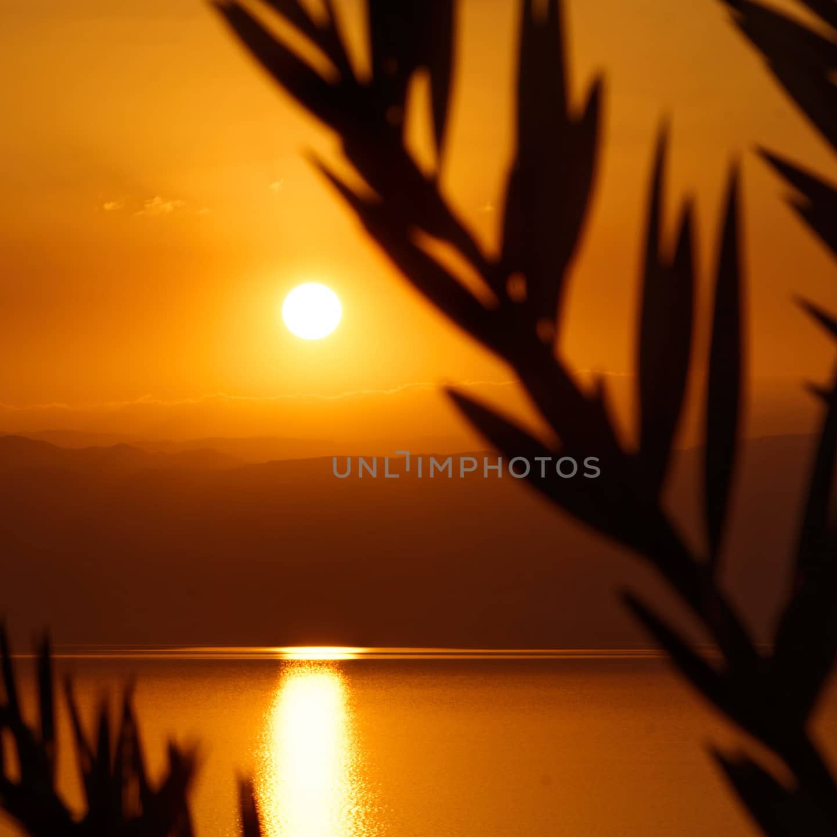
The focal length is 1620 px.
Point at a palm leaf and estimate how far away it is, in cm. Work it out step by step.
Location: (724, 374)
Opposite edges: (715, 560), (735, 173)
Size in pixels = √((735 − 715)² + (560 − 173)²) = 388 px
True size ≈ 11.0 cm
Distance from the camera = focal length × true size ÷ size in pixels = 1620 × 11.0 ÷ 388 = 45.9 cm
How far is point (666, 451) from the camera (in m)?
0.46
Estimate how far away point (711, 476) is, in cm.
46.2
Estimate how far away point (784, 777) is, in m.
0.48
